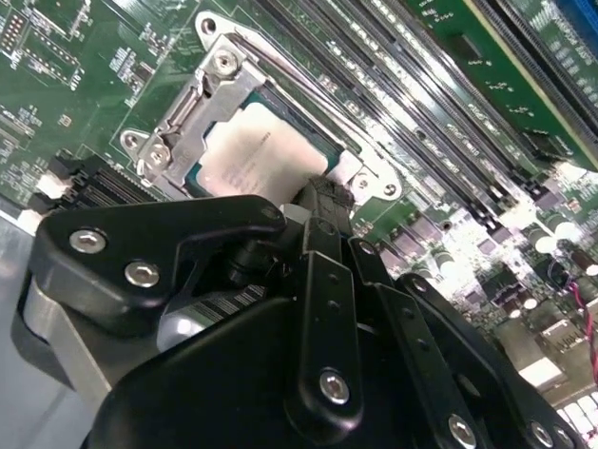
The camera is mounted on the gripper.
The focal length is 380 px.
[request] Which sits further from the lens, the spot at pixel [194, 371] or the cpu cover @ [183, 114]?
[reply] the cpu cover @ [183, 114]
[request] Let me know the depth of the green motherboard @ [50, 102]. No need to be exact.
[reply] approx. 15cm
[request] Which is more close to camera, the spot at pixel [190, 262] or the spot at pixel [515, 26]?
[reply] the spot at pixel [190, 262]
